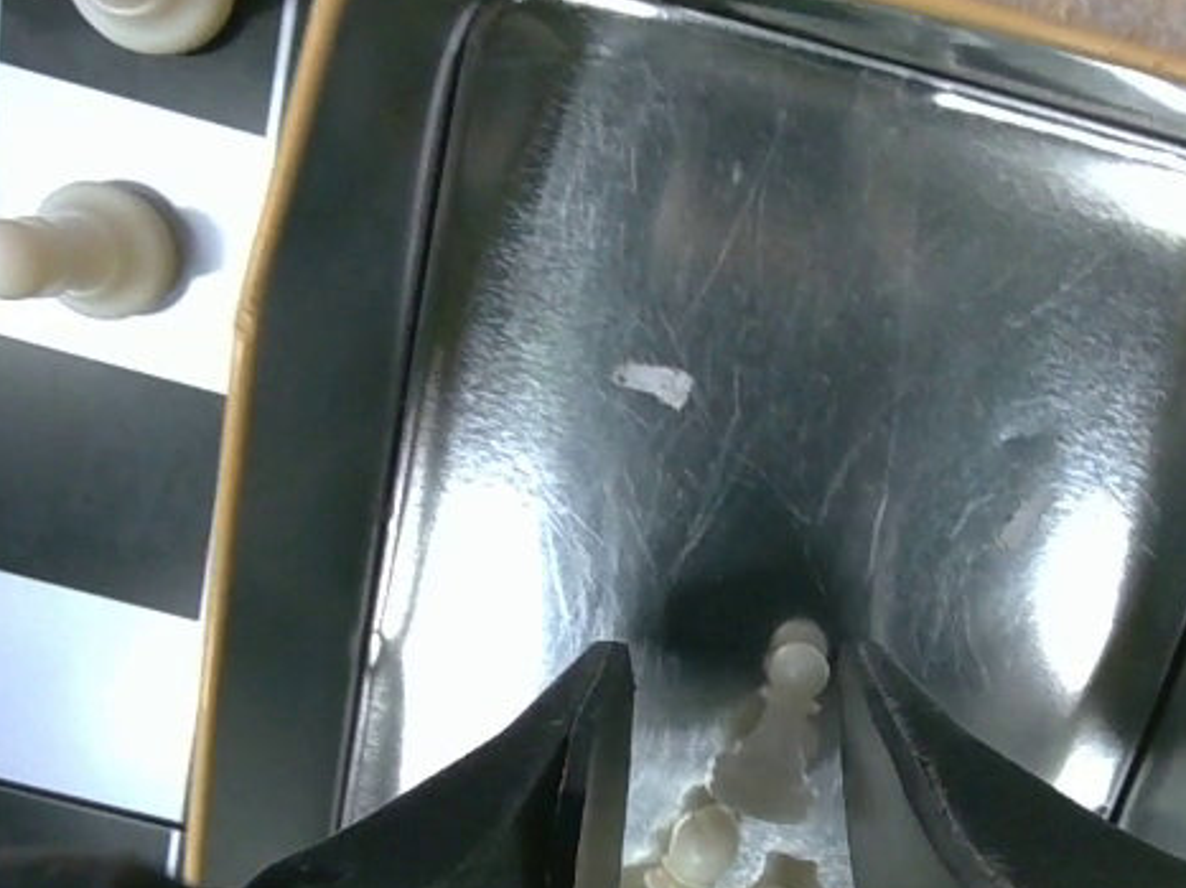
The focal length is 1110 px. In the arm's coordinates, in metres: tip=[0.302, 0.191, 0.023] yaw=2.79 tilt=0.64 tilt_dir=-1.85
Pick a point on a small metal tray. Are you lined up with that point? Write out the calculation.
Small metal tray: pixel (810, 293)
Where the gripper would land, going straight down: (739, 638)
Offset right in the image ~ 0.010 m
Offset up in the image ~ 0.048 m
Image right, in the arm's axes = (cos(yaw), sin(yaw)) = (cos(2.79), sin(2.79)) = (-0.939, 0.344)
Image up, in the arm's axes = (-sin(yaw), cos(yaw)) = (-0.344, -0.939)
Move = offset right * image right + offset up * image up = 0.010 * (-0.939, 0.344) + 0.048 * (-0.344, -0.939) = (-0.026, -0.042) m
Target = tip + move = (0.302, 0.191) + (-0.026, -0.042) = (0.276, 0.149) m
Length of the move = sqrt((-0.026)**2 + (-0.042)**2) = 0.049 m
Lined up (within 0.02 m)? 0.049 >= 0.02, so no
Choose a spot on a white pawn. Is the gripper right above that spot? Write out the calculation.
White pawn: pixel (85, 253)
Where the gripper would land, going straight down: (739, 638)
Offset right in the image ~ -0.071 m
Offset up in the image ~ 0.054 m
Image right, in the arm's axes = (cos(yaw), sin(yaw)) = (cos(2.79), sin(2.79)) = (-0.939, 0.344)
Image up, in the arm's axes = (-sin(yaw), cos(yaw)) = (-0.344, -0.939)
Move = offset right * image right + offset up * image up = -0.071 * (-0.939, 0.344) + 0.054 * (-0.344, -0.939) = (0.048, -0.075) m
Target = tip + move = (0.302, 0.191) + (0.048, -0.075) = (0.350, 0.116) m
Length of the move = sqrt(0.048**2 + (-0.075)**2) = 0.089 m
Lined up (within 0.02 m)? 0.089 >= 0.02, so no
